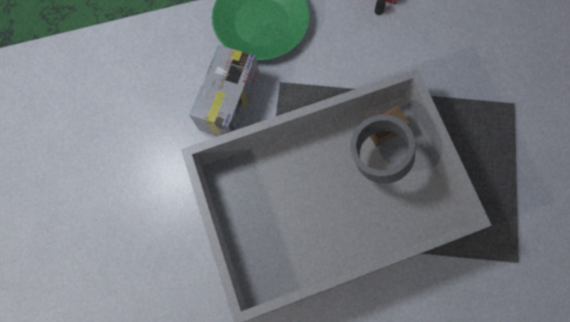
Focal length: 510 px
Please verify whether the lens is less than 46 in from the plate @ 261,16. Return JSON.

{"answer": true}

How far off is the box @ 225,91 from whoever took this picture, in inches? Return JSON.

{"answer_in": 30.9}

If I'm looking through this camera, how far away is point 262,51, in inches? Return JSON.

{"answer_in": 34.3}

